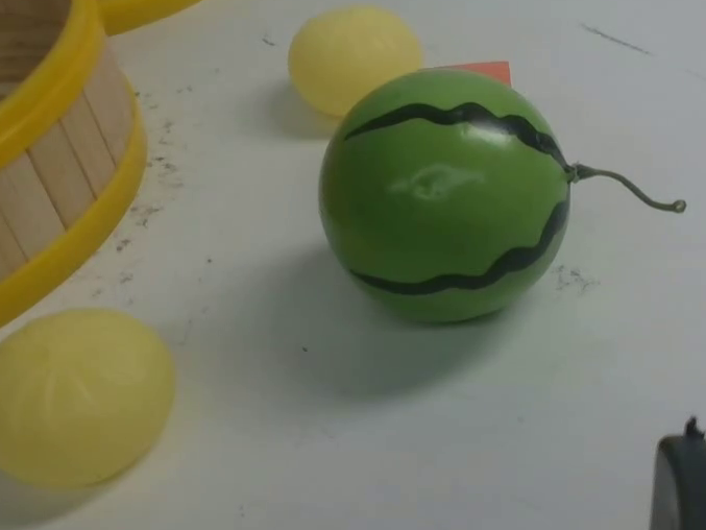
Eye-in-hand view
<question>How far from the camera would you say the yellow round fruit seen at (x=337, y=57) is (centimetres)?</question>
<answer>37.2 cm.</answer>
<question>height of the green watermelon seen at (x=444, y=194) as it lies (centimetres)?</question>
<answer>7.5 cm.</answer>
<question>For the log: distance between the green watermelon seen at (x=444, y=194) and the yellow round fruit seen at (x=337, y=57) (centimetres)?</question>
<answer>14.2 cm.</answer>
